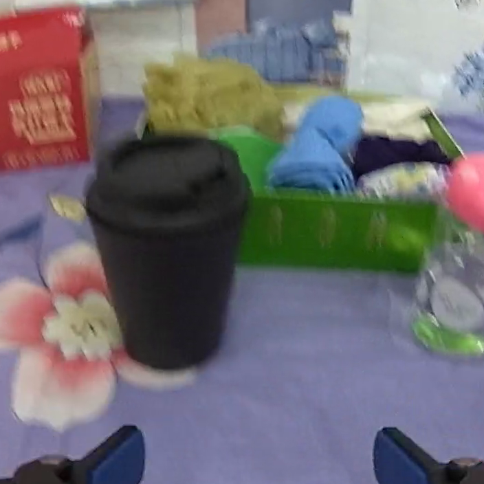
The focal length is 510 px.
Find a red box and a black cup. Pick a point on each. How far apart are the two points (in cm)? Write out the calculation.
Red box: at (1, 94), depth ≈ 41.3 cm
Black cup: at (168, 200), depth ≈ 22.5 cm
Difference in the image plane ≈ 26.4 cm
Depth difference = 41.3 - 22.5 = 18.8 cm
Distance = sqrt(difference in the image plane^2 + depth difference^2) = sqrt(26.4^2 + 18.8^2) = 32.4 cm
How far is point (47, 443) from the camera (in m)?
0.25
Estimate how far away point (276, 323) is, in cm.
34.3
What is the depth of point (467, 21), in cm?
51.5
